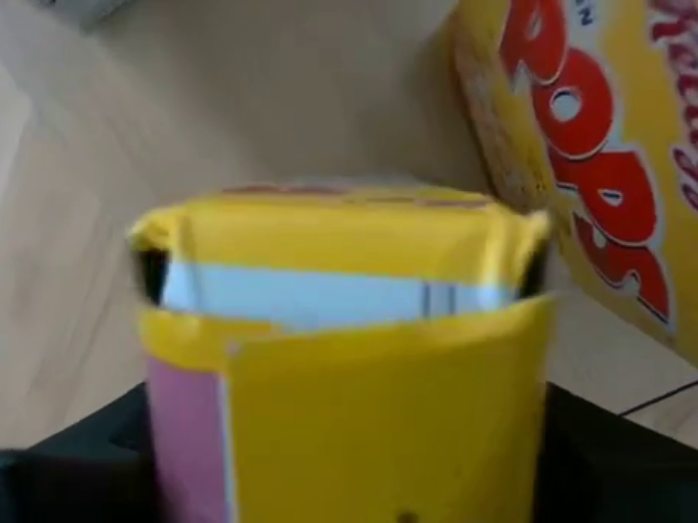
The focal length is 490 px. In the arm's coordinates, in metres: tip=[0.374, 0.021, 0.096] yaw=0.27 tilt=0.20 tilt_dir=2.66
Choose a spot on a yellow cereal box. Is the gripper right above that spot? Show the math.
Yellow cereal box: pixel (346, 402)
Where the gripper would land: (342, 357)
Offset right in the picture: about 0.004 m
Offset up in the picture: about 0.017 m (measured in the arm's xy plane; from this camera angle, the point appears below the landing spot)
Picture right, in the arm's axes = (cos(yaw), sin(yaw)) = (cos(0.27), sin(0.27)) = (0.964, 0.267)
Picture up, in the arm's axes = (-sin(yaw), cos(yaw)) = (-0.267, 0.964)
Move = offset right * picture right + offset up * picture up = 0.004 * (0.964, 0.267) + 0.017 * (-0.267, 0.964) = (-0.001, 0.017) m
Goal = tip + move = (0.374, 0.021) + (-0.001, 0.017) = (0.373, 0.038) m
Length of the move = sqrt((-0.001)^2 + 0.017^2) = 0.017 m
Lined up (within 0.02 m)? 0.017 < 0.02, so yes
